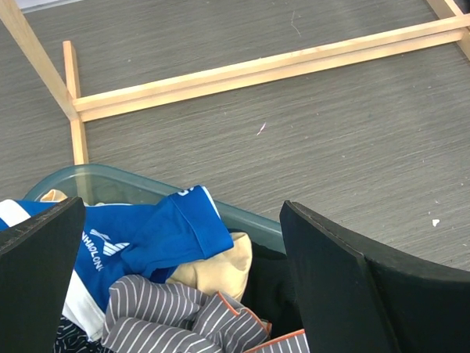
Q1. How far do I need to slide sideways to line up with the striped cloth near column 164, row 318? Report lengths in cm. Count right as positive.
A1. -1.4

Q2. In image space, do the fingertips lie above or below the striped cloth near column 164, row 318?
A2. above

